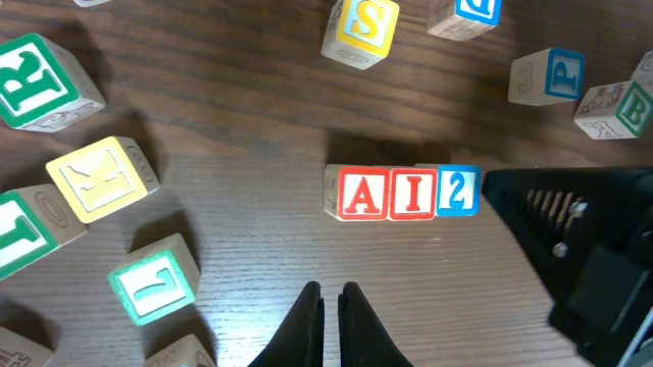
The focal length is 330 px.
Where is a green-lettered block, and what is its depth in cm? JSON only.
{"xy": [155, 279], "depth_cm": 15.5}
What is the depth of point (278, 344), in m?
0.063
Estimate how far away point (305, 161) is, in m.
0.199
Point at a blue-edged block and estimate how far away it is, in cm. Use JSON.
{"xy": [459, 177], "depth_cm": 19.5}
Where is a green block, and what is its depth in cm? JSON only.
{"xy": [28, 243], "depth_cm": 13.9}
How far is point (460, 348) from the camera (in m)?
0.245
